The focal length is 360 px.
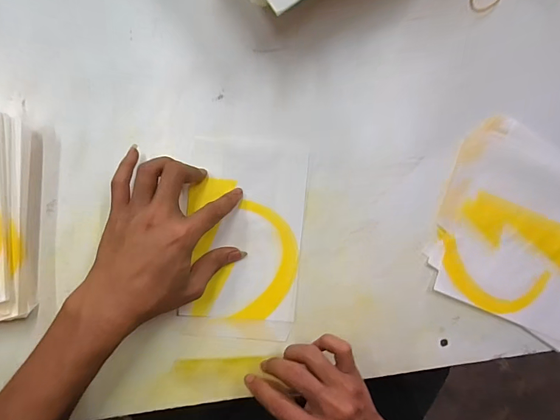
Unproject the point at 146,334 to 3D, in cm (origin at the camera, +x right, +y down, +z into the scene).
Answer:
(-13.5, 12.6, 34.3)

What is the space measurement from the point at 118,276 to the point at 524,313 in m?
0.42

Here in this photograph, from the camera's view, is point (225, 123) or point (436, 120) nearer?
point (225, 123)

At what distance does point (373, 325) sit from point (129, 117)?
33.0 centimetres

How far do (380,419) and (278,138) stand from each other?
28.8cm

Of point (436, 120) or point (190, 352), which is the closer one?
point (190, 352)

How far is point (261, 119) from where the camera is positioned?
38.3 cm

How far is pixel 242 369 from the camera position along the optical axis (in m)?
0.35

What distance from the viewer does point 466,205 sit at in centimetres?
40.5

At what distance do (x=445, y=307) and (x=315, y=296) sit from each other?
14.0cm

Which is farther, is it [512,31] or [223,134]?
[512,31]

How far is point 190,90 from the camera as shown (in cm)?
37.9

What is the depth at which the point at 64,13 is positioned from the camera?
1.216 feet

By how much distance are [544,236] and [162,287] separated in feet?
1.32

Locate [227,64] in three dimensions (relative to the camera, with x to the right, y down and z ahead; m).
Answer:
(-0.056, -0.146, 0.385)

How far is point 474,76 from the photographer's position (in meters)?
0.43

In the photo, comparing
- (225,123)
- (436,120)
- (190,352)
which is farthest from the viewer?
(436,120)

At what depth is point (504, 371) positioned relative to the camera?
47.04 inches

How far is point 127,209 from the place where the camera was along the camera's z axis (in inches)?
11.93

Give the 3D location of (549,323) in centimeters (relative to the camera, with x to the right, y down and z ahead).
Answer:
(29.0, 12.5, 40.8)

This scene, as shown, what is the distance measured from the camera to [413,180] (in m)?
0.40

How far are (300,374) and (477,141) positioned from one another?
1.017ft

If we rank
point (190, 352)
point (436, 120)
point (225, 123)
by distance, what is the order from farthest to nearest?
point (436, 120), point (225, 123), point (190, 352)
